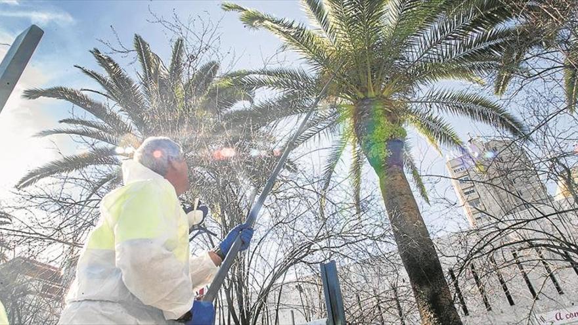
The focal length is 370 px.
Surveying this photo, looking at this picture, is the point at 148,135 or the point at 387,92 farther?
the point at 387,92

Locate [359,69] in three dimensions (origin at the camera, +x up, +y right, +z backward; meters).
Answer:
(2.09, 1.58, -8.38)

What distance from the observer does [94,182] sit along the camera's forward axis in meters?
5.44

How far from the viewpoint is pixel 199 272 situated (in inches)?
88.2

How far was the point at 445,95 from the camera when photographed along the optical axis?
30.9 feet

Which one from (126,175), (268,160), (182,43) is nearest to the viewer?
(126,175)

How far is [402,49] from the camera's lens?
27.5ft

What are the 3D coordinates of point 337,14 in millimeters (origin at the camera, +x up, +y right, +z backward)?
(3169, 1035, -8039)

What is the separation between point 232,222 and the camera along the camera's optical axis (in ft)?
14.8

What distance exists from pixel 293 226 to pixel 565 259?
366 cm

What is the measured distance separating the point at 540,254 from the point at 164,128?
19.0ft

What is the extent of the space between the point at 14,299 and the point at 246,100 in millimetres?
5839

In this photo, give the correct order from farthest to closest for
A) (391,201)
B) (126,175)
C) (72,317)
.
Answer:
(391,201)
(126,175)
(72,317)

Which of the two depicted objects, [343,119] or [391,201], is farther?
[343,119]

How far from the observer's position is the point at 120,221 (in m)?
1.63

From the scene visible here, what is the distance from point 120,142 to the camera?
8320 millimetres

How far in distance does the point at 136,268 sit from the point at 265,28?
822cm

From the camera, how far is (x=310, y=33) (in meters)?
8.83

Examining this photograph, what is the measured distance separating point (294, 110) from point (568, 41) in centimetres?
542

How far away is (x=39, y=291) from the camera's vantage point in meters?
6.10

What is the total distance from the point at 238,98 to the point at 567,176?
675 centimetres

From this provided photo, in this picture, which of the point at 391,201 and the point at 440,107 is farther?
the point at 440,107

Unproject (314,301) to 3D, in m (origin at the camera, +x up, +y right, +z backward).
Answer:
(-2.56, 0.47, -6.90)
